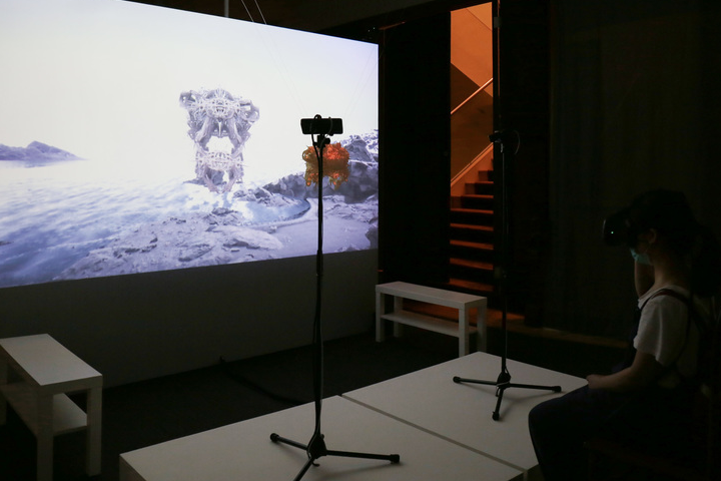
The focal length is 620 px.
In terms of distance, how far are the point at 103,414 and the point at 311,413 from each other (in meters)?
1.20

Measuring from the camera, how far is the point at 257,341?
4.06 m

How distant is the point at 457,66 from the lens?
7034 millimetres

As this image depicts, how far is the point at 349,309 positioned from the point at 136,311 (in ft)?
5.25

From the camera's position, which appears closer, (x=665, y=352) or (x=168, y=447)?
(x=665, y=352)

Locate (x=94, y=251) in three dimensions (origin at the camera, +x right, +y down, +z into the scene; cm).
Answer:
(-141, 6, 332)

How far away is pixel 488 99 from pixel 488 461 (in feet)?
17.8

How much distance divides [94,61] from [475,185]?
4396mm

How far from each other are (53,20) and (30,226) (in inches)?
40.4

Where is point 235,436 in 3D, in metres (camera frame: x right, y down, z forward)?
(-0.46, 0.73, 2.34)

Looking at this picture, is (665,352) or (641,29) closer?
(665,352)

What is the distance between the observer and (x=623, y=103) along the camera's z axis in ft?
13.6

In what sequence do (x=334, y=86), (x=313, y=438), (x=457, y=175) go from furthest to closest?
(x=457, y=175)
(x=334, y=86)
(x=313, y=438)

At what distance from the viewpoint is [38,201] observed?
10.1 feet

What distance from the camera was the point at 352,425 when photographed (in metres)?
2.44

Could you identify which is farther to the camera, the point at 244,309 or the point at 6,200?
the point at 244,309

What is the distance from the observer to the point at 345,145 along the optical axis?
4474 mm

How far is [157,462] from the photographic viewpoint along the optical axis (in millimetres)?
2146

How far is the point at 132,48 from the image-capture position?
3.38m

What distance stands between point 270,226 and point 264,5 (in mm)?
3498

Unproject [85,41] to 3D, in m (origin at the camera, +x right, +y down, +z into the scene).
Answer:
(-1.41, -1.02, 3.20)

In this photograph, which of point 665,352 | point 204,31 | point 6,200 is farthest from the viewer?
point 204,31

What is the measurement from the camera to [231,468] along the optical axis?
6.87 feet
